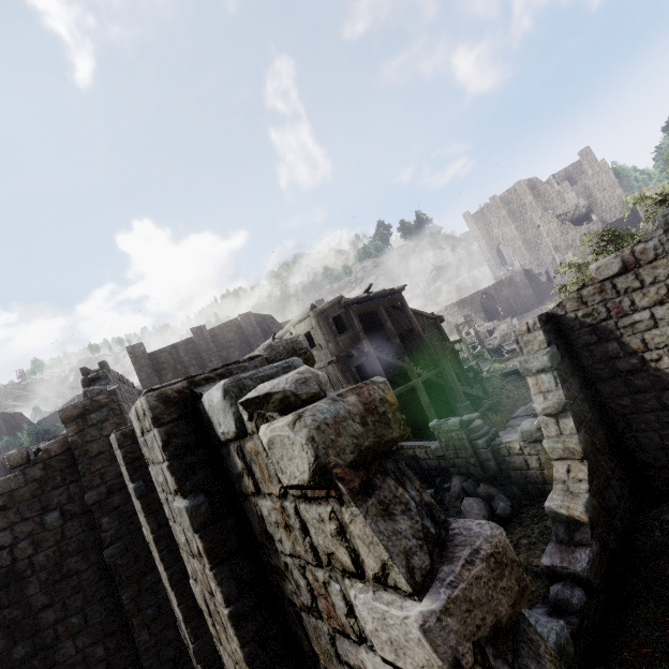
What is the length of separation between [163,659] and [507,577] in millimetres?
10522

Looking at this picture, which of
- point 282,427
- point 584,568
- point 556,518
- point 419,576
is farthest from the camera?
point 556,518

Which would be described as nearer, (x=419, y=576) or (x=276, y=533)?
(x=419, y=576)

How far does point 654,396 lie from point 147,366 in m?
29.6

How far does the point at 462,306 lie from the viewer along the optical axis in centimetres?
4678

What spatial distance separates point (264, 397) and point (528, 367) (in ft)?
27.7

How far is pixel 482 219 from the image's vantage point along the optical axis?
61924 millimetres

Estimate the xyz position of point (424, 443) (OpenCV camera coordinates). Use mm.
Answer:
(3714, 4566, 14358)

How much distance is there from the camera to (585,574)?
6.20 m

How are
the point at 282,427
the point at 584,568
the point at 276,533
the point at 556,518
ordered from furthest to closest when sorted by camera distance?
the point at 556,518, the point at 584,568, the point at 276,533, the point at 282,427

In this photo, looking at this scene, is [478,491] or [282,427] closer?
[282,427]

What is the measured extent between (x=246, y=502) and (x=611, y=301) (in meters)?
9.44

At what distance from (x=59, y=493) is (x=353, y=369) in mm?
12167

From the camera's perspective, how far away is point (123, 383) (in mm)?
13926

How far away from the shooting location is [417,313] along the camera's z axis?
25.2 m

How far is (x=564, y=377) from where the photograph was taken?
28.1 ft

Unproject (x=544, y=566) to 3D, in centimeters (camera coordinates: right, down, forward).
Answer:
(407, 453, 671)

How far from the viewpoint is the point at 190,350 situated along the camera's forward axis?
95.9ft

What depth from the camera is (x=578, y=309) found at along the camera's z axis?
8870 millimetres

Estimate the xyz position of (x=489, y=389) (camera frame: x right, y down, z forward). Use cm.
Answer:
(1102, 398, 2462)

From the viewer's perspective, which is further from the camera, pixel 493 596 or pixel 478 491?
pixel 478 491

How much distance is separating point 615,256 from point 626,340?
2.03 m

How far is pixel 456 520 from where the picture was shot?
2.17 m
